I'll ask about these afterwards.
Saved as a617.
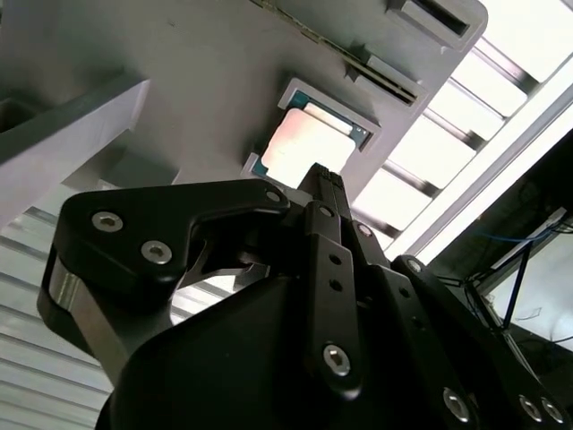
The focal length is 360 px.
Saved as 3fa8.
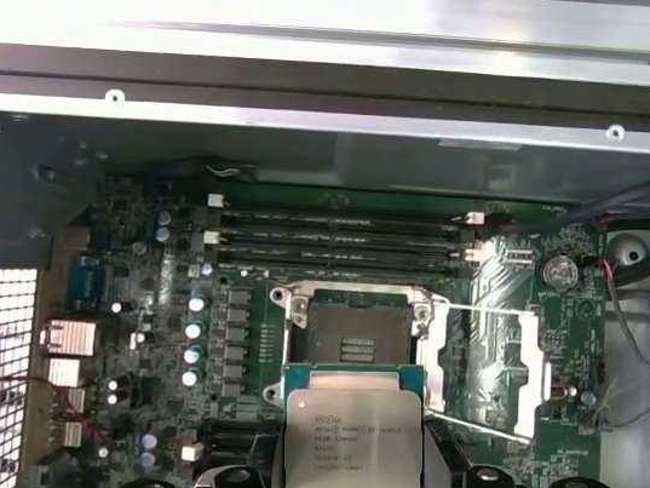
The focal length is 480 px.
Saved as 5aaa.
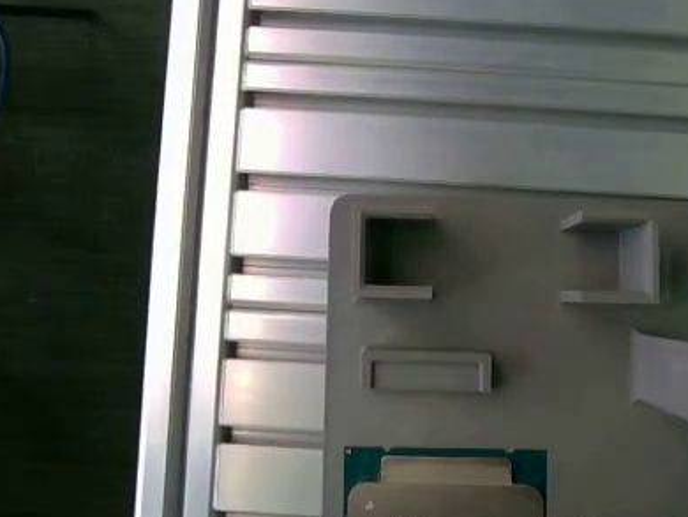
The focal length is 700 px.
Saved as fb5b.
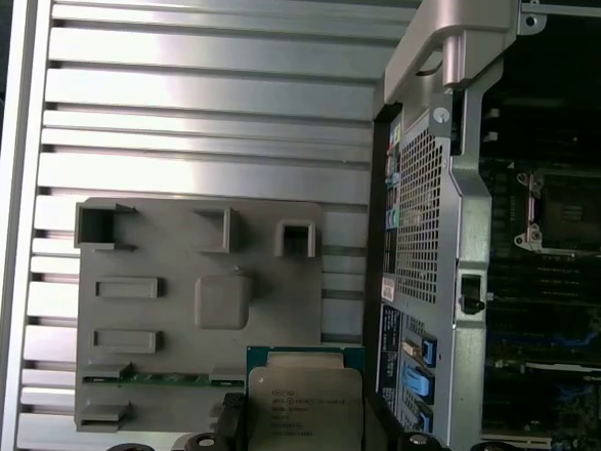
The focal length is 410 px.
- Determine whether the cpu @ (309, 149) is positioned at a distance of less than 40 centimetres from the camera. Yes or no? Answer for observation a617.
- yes
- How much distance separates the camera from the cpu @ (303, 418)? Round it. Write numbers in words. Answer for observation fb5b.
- fourteen centimetres
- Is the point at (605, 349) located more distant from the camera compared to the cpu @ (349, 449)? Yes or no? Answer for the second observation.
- yes
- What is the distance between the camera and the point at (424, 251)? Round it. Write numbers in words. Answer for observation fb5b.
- twenty-five centimetres
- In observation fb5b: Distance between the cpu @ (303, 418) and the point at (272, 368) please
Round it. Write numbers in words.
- two centimetres
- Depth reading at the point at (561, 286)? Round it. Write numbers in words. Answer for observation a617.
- one hundred twenty-one centimetres
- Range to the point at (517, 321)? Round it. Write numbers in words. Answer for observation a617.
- one hundred thirty-one centimetres
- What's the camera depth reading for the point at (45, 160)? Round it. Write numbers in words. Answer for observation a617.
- twelve centimetres
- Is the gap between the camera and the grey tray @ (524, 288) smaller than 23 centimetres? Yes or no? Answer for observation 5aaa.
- no
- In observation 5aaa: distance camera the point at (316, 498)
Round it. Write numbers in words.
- thirty-three centimetres
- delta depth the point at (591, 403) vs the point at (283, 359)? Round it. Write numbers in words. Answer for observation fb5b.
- twenty centimetres
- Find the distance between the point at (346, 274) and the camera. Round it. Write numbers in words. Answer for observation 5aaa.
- thirty-three centimetres
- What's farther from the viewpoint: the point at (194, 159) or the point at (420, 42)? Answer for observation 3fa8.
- the point at (420, 42)
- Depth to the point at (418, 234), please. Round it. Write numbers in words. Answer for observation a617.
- twenty-six centimetres
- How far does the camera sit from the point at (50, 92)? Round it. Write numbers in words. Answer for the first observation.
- twenty centimetres
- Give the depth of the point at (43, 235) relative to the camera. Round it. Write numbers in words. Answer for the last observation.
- thirty-seven centimetres
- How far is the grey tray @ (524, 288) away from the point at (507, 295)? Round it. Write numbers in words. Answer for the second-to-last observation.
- one centimetre
